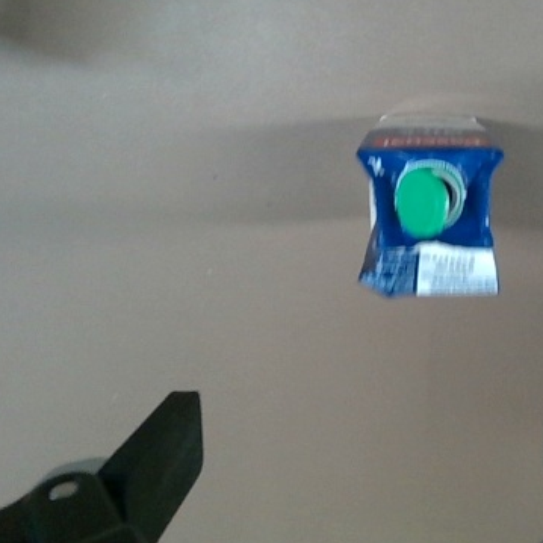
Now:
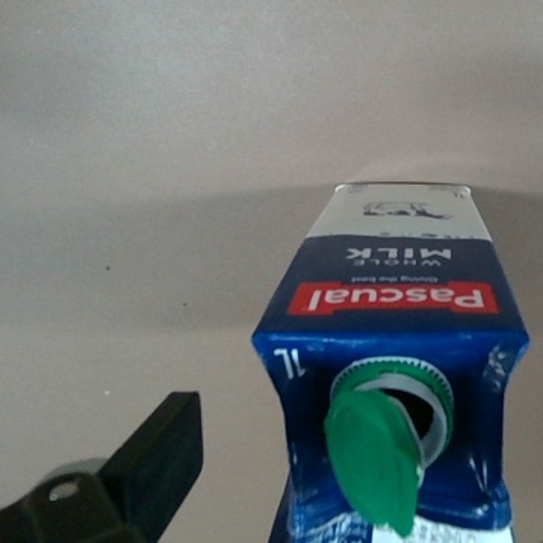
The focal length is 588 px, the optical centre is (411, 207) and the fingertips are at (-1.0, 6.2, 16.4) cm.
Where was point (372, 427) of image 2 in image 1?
[422, 182]
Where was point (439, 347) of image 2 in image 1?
[457, 159]
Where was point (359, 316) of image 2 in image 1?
[411, 148]
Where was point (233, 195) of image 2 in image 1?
[307, 123]
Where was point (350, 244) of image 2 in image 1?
[400, 129]
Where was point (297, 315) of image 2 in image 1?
[378, 147]
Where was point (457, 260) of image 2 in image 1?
[465, 133]
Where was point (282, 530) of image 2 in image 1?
[370, 253]
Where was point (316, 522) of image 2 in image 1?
[389, 248]
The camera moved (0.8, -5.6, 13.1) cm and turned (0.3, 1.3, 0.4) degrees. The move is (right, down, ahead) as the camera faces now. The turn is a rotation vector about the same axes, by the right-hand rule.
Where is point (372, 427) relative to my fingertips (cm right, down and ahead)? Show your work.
Same point in image 1: (422, 182)
Lens distortion: small
Corrected for the turn = (422, 182) rotated by (-0.3, -1.3, -0.4) degrees = (408, 185)
Shift in y = 185 - 427 = -242 px
Pixels from centre = 185 - 207 = -22 px
Depth = (focal length * move down - pixels from centre * move ahead) / shift = (588 * (-5.6) - (-22) * 13.1) / (-242) = (-3292.8 - (-288.2)) / (-242) = -3004.6 / (-242) = 12.4 cm
Right of the camera = (x - centre x) * depth / focal length = (372 - 411) * 12.4 / 588 = -0.8 cm
Down from the camera = (y - centre y) * depth / focal length = (427 - 207) * 12.4 / 588 = 4.6 cm
From the fingertips = (right, down, depth) - fingertips = (-0.8, 4.6, 12.4) - (-1.0, 6.2, 16.4) = (0.2, -1.6, -4.0) cm
If I closed now, would that point be between the fingertips? no
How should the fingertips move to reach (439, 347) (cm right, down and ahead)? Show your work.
Same point in image 1: (457, 159)
Lens distortion: small
Corrected for the turn = (457, 159) rotated by (-0.3, -1.3, -0.4) degrees = (443, 162)
Shift in y = 162 - 347 = -185 px
Pixels from centre = 162 - 207 = -45 px
Depth = (focal length * move down - pixels from centre * move ahead) / shift = (588 * (-5.6) - (-45) * 13.1) / (-185) = (-3292.8 - (-589.5)) / (-185) = -2703.3 / (-185) = 14.6 cm
Right of the camera = (x - centre x) * depth / focal length = (439 - 411) * 14.6 / 588 = 0.7 cm
Down from the camera = (y - centre y) * depth / focal length = (347 - 207) * 14.6 / 588 = 3.5 cm
From the fingertips = (right, down, depth) - fingertips = (0.7, 3.5, 14.6) - (-1.0, 6.2, 16.4) = (1.7, -2.7, -1.8) cm
If I closed now, would that point be between the fingertips? no
